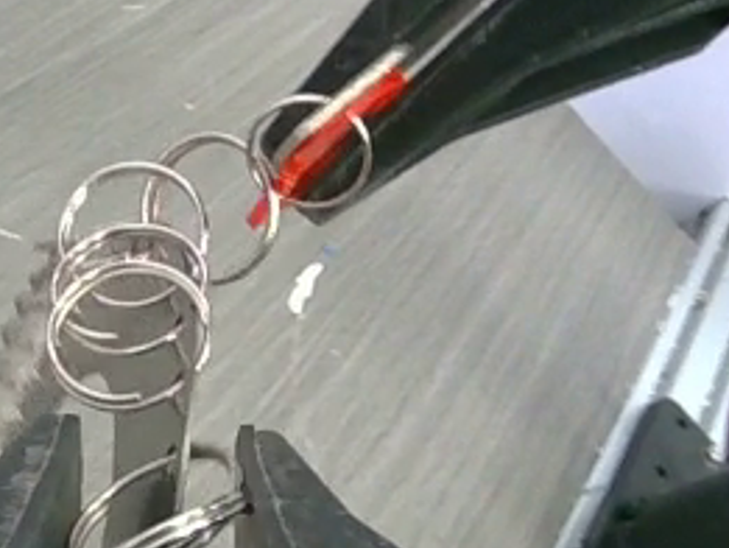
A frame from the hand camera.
[request] Relative to the camera, is point (599, 367) nearer than point (596, 183)?
[reply] yes
[request] In this picture, how far from the camera is point (479, 152)? Roughly is fine. Spell it out.
[reply] five hundred ninety-four millimetres
[request] More than 410 millimetres between the camera and point (537, 322)?
[reply] yes
[request] How much distance separates the camera from point (294, 76)? Roughly is fine. Spell it out.
[reply] five hundred twenty-six millimetres
[request] What is the Euclidean distance between point (479, 152) and point (152, 420)? Roughly is fine. Spell it out.
[reply] four hundred seventy millimetres
